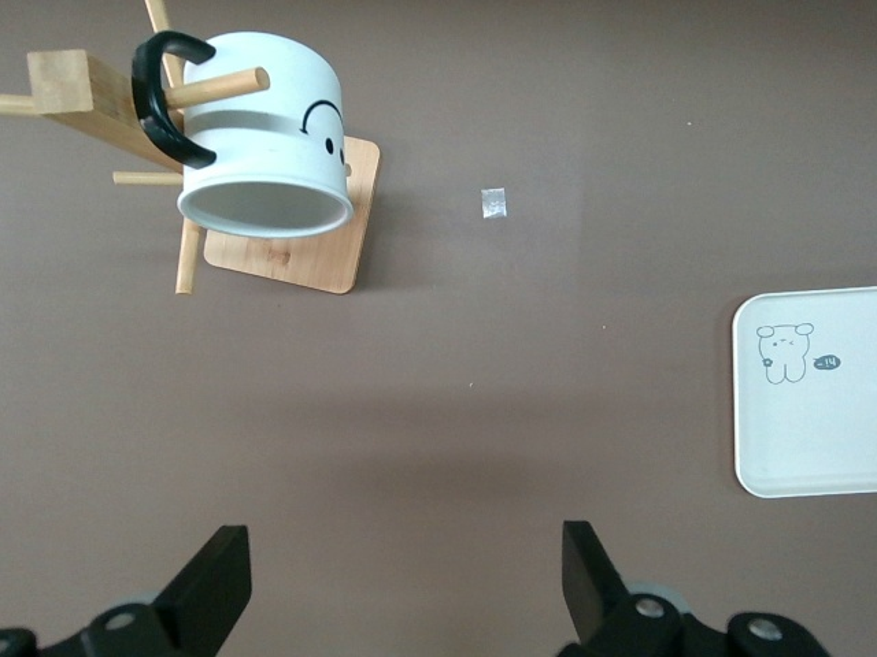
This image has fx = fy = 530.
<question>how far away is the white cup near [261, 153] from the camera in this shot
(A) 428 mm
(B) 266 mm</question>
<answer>(B)</answer>
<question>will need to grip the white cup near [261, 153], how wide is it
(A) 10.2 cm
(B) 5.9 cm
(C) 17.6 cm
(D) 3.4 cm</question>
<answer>(A)</answer>
